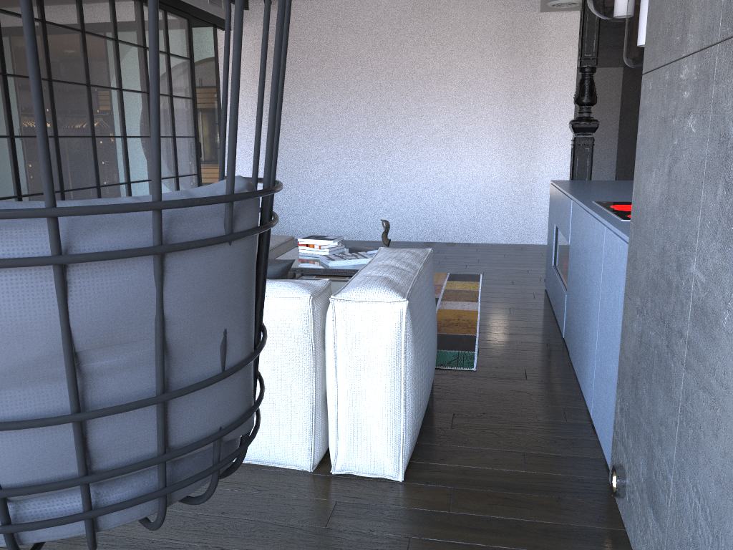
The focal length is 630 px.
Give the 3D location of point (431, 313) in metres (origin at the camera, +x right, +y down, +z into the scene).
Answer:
(0.27, 0.14, 2.61)

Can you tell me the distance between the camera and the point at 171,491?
93cm

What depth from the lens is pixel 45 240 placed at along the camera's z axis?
0.77 meters

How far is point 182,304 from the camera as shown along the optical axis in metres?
0.87

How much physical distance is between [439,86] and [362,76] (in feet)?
2.80

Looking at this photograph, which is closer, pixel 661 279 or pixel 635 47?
pixel 661 279

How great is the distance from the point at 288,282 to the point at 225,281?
135 centimetres

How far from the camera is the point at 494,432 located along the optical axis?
256 cm

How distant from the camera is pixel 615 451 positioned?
209 centimetres

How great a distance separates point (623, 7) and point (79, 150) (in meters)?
3.72

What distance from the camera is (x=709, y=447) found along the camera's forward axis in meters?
1.23

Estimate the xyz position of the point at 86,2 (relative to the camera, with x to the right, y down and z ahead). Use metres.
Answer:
(-2.06, -2.04, 4.68)

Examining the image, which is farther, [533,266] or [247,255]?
[533,266]

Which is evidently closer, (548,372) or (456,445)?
(456,445)

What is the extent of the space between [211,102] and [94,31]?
2.67 meters

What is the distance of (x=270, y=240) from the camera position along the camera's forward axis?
5.11 metres

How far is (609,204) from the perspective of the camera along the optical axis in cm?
304

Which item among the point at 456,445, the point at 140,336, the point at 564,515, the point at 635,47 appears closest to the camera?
the point at 140,336

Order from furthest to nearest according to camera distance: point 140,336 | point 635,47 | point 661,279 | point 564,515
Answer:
point 635,47, point 564,515, point 661,279, point 140,336

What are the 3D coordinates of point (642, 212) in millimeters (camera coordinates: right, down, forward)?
(798, -193, 1837)

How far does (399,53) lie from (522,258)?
2608 millimetres

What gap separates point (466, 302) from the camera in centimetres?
455

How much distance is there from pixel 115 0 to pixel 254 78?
233cm
